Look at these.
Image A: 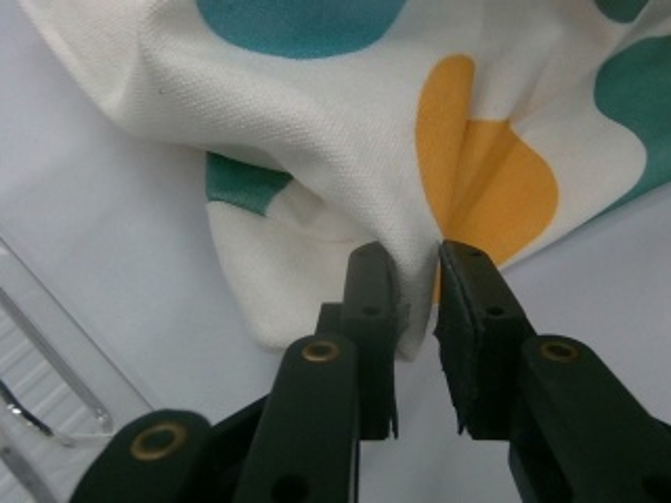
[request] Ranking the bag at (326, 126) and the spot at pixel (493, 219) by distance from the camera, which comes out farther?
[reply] the spot at pixel (493, 219)
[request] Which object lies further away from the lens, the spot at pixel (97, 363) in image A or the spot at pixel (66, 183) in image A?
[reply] the spot at pixel (66, 183) in image A
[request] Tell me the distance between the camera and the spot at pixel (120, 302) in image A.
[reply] 165 millimeters
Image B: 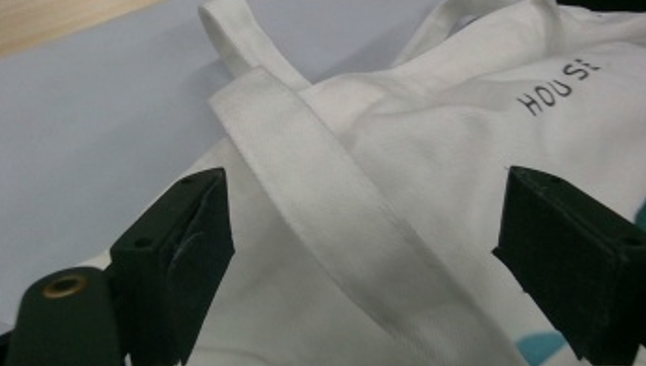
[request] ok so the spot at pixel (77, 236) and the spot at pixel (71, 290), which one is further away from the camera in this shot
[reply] the spot at pixel (77, 236)
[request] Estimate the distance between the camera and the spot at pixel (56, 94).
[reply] 244 millimeters
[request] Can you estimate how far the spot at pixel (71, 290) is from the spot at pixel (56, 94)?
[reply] 230 millimeters
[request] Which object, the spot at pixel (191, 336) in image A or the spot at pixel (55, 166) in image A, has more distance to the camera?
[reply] the spot at pixel (55, 166) in image A
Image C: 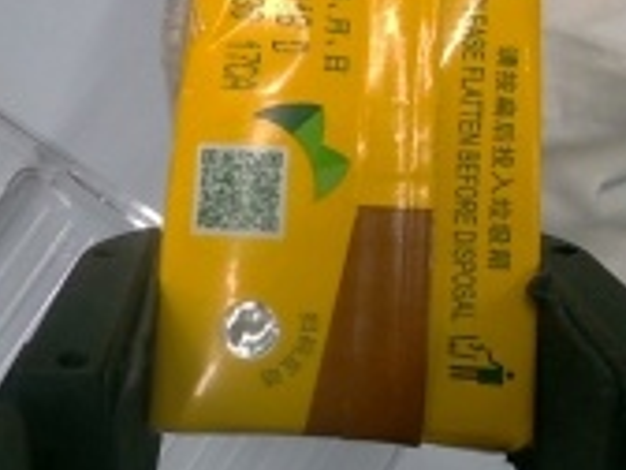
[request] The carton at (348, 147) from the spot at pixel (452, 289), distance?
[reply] 20 millimeters
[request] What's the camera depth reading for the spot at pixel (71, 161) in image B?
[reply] 229 millimeters
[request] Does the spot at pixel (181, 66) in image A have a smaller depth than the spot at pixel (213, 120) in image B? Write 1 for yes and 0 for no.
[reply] 1
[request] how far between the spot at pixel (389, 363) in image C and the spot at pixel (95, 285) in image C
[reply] 34 millimeters
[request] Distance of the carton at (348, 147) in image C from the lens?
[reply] 93 millimeters
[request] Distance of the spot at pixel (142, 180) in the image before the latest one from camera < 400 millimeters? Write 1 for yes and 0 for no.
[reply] 1
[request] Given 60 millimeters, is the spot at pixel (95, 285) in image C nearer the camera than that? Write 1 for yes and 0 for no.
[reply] 0
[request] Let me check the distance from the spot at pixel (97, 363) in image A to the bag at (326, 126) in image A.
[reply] 114 millimeters
